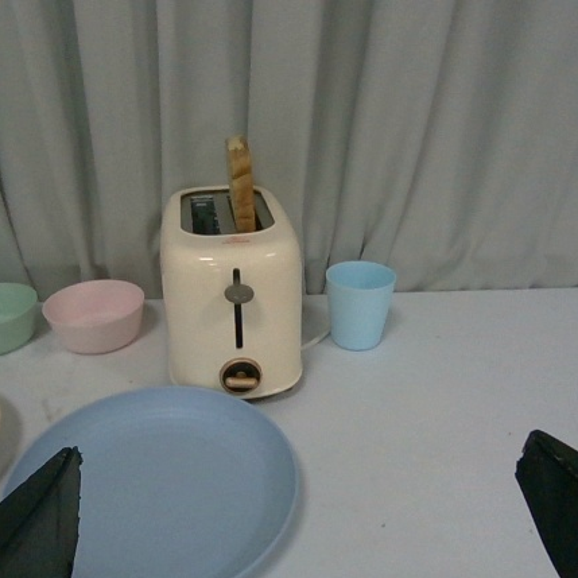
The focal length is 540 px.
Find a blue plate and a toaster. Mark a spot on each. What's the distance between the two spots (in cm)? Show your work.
Blue plate: at (190, 481), depth ≈ 43.9 cm
Toaster: at (232, 286), depth ≈ 45.6 cm
Difference in the image plane ≈ 16.5 cm
Depth difference = 45.6 - 43.9 = 1.7 cm
Distance = √(difference in the image plane² + depth difference²) = √(16.5² + 1.7²) = 16.6 cm
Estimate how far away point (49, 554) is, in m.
0.085
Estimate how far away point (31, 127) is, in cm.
59.5
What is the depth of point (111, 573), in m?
0.368
